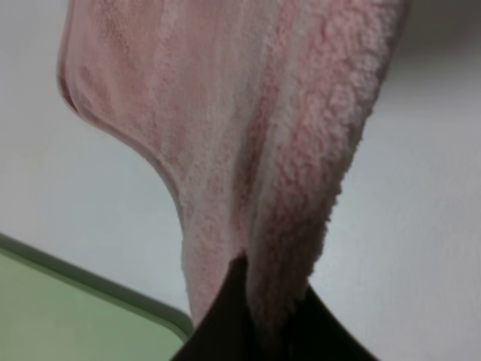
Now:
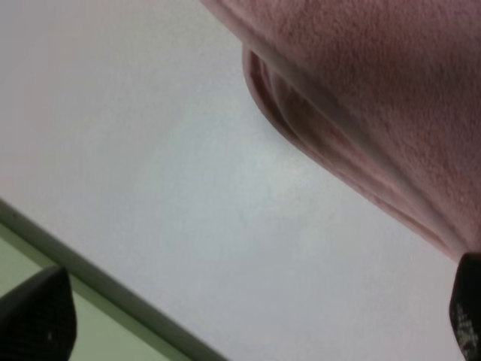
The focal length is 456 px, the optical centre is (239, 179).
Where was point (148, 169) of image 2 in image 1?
[37, 146]
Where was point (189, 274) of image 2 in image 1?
[76, 209]
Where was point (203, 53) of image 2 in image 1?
[46, 68]
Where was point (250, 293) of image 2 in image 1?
[110, 209]
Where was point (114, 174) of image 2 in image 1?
[21, 156]
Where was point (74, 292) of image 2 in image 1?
[16, 246]
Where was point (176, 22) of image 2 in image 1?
[30, 55]
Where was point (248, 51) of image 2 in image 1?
[65, 60]
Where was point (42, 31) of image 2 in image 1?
out of view
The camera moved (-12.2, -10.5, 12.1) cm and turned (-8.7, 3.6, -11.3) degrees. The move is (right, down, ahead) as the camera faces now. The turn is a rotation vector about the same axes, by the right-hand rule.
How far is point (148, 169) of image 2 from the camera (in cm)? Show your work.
In image 1: (37, 146)
Lens distortion: small
Corrected for the turn = (37, 146) rotated by (8.7, -3.6, 11.3) degrees = (13, 29)
Disparity in y = 29 - 169 = -140 px
Pixels from centre = 29 - 179 = -150 px
Depth = (focal length * move down - pixels from centre * move ahead) / disparity = (456 * (-10.5) - (-150) * 12.1) / (-140) = (-4788 - (-1815)) / (-140) = -2973 / (-140) = 21.2 cm
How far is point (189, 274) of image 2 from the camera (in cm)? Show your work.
In image 1: (76, 209)
Lens distortion: small
Corrected for the turn = (76, 209) rotated by (8.7, -3.6, 11.3) degrees = (46, 103)
Disparity in y = 103 - 274 = -171 px
Pixels from centre = 103 - 179 = -76 px
Depth = (focal length * move down - pixels from centre * move ahead) / disparity = (456 * (-10.5) - (-76) * 12.1) / (-171) = (-4788 - (-919.6)) / (-171) = -3868.4 / (-171) = 22.6 cm
